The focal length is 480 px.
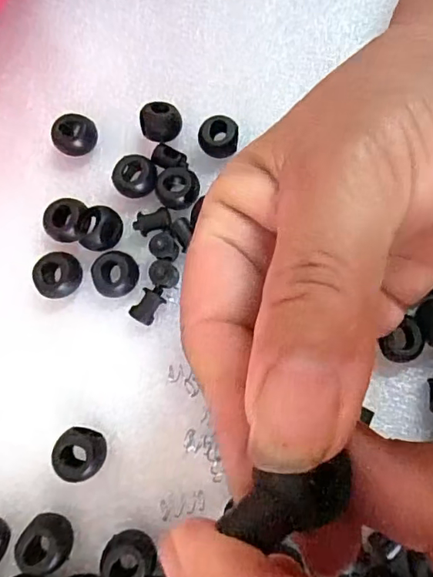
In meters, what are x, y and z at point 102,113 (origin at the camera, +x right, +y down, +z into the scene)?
(-0.050, -0.080, 0.215)

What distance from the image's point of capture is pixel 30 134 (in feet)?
0.72

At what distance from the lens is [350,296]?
0.286 ft

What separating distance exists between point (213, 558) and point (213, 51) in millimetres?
200

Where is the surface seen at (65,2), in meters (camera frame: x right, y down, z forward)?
(-0.071, -0.139, 0.225)

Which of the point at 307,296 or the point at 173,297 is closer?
the point at 307,296

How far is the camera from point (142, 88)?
0.708 feet

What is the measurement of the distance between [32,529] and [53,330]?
0.07 m

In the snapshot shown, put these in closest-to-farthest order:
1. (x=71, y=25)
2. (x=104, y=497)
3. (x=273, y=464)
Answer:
(x=273, y=464) → (x=104, y=497) → (x=71, y=25)

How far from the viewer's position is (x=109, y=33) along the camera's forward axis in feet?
0.72

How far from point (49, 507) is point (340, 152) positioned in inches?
6.59

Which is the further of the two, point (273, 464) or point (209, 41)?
point (209, 41)

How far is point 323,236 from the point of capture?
90 millimetres

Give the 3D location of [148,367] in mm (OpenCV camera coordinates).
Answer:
(-25, 28, 200)

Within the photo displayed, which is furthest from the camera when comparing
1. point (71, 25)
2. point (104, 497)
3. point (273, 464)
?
point (71, 25)

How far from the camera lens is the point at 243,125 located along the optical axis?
0.21 m

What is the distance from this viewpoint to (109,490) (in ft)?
0.65

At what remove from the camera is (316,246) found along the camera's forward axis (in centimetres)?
9.0

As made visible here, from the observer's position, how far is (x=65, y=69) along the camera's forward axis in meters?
0.22

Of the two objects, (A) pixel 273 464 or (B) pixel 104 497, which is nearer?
(A) pixel 273 464

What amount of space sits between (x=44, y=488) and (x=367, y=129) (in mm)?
172

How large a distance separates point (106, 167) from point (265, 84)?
8.0 cm
